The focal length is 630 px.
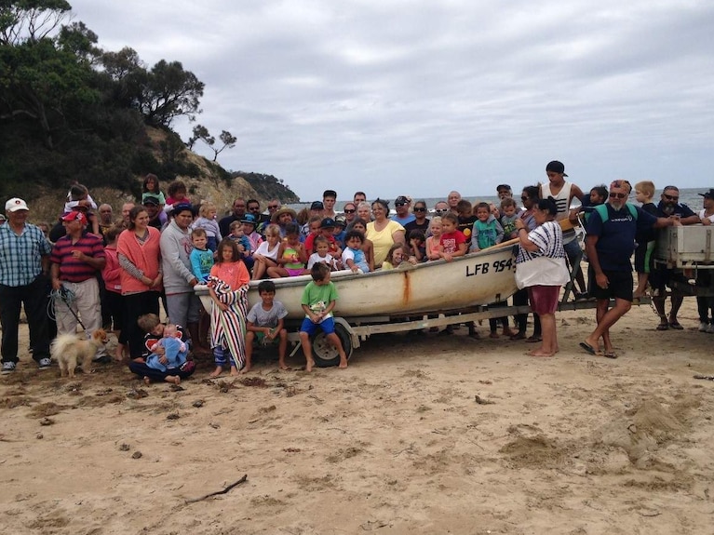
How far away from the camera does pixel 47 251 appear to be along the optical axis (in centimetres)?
663

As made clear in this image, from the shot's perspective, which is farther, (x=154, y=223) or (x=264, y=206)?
(x=264, y=206)

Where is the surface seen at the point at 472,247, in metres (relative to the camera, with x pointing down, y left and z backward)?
(-0.21, -1.26, -6.87)

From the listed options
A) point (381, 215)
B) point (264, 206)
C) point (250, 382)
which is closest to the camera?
point (250, 382)

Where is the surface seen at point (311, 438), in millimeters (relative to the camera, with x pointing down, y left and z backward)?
(1146, 305, -4238)

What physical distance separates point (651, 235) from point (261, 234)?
431cm

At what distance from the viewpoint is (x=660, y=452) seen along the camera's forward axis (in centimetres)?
381

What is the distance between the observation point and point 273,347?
7.10 m

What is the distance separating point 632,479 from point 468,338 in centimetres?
378

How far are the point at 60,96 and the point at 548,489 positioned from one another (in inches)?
1234

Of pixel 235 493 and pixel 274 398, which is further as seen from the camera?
pixel 274 398

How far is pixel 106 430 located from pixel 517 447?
9.56 feet

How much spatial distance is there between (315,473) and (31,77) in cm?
2932

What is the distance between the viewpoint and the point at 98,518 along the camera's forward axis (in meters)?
3.27

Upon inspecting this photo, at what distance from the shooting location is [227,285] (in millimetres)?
6045

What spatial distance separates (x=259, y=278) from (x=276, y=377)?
1132mm

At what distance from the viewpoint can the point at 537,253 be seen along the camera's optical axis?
6.00 m

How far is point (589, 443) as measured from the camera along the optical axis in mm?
3961

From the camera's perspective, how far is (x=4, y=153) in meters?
28.8

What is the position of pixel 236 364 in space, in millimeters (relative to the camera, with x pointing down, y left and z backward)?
(934, 1158, -6119)

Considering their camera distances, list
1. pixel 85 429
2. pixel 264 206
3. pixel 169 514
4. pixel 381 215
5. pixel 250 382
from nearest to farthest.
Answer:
pixel 169 514 < pixel 85 429 < pixel 250 382 < pixel 381 215 < pixel 264 206

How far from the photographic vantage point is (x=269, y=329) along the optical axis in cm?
612

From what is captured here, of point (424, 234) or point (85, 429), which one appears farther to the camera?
point (424, 234)
